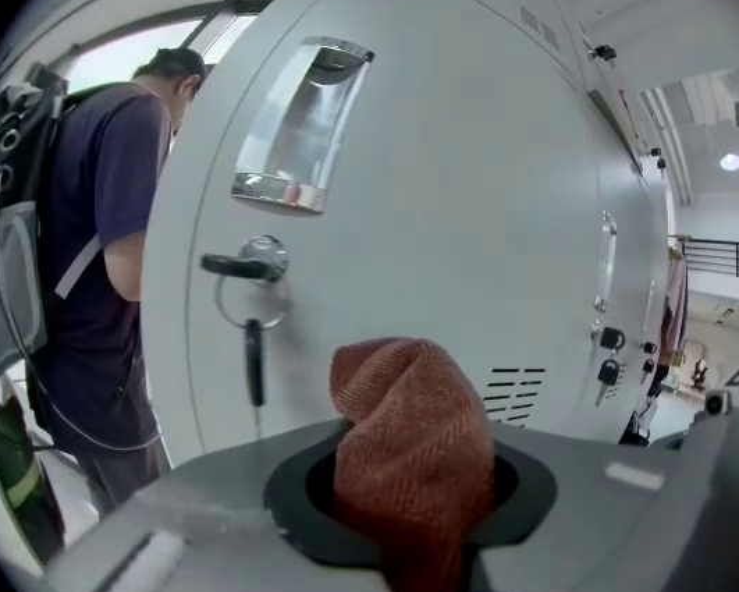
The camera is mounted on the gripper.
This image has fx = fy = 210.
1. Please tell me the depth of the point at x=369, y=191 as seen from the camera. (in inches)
about 3.5 inches
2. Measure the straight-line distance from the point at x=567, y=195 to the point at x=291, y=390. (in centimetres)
about 22.8 centimetres
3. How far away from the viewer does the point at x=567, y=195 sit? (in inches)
about 4.4 inches
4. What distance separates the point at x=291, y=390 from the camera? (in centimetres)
about 9.4 centimetres
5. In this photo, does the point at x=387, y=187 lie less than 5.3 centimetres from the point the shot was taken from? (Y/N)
N
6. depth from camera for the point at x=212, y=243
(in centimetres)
about 7.9 centimetres
